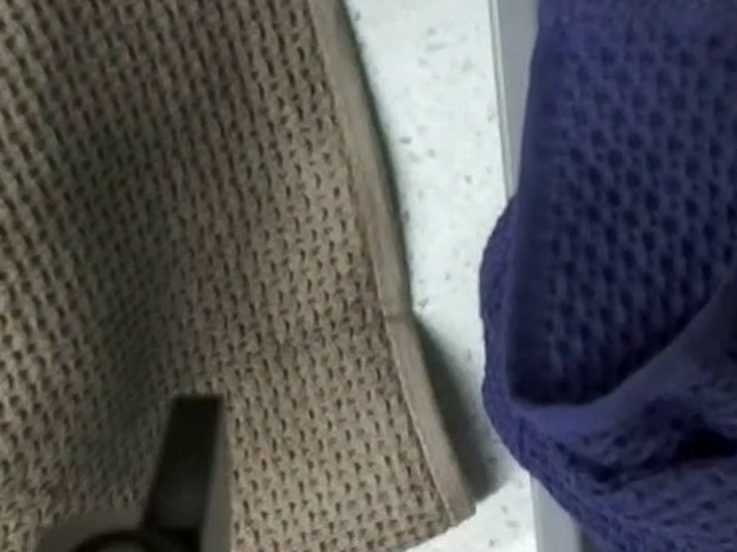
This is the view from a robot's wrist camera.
(1) Estimate the true distance between the brown cloth near (73, 142) and the spot at pixel (167, 158). Report lengths in centimetres.
Solution: 2.5 centimetres
(2) For this image, determine the depth of the brown cloth near (73, 142). Report lengths in centimetres.
Solution: 25.3 centimetres
(3) The spot at pixel (167, 158) is how far from the camera? Report lengths in centimetres.
Solution: 27.0 centimetres
(4) In this picture, how far from the camera is the spot at pixel (48, 252)? Report lengths in centimetres.
Solution: 25.1 centimetres
(5) Compute the norm of the vector from the spot at pixel (187, 273) to the crumpled navy cloth near (699, 220). Report lengths in centimetres.
Solution: 12.0 centimetres
